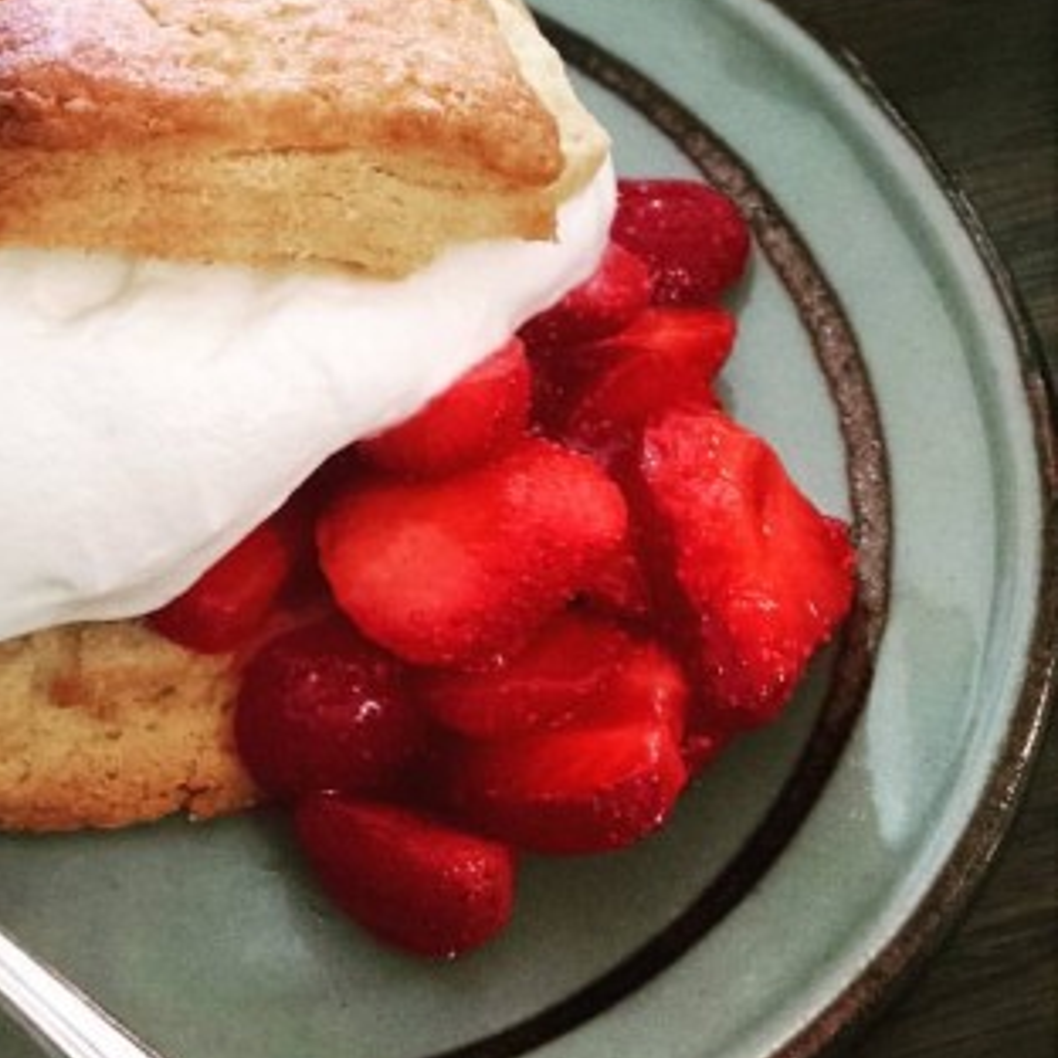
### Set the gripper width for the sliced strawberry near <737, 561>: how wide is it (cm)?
2.1 cm

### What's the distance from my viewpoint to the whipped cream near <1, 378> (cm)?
32.5 cm

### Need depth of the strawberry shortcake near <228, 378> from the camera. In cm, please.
32.8 cm

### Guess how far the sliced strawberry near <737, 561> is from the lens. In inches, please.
13.6 in

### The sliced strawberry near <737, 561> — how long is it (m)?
0.033 m

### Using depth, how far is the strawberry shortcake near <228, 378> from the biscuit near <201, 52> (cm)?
3.3 cm

